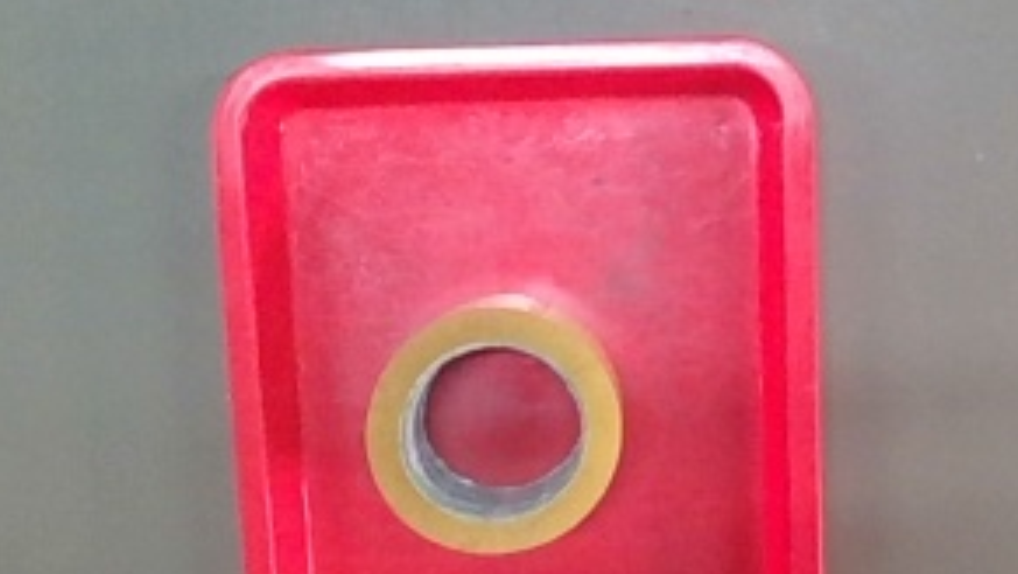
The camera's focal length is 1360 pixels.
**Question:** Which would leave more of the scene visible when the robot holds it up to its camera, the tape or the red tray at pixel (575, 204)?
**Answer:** the tape

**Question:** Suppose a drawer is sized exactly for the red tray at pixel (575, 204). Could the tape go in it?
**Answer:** yes

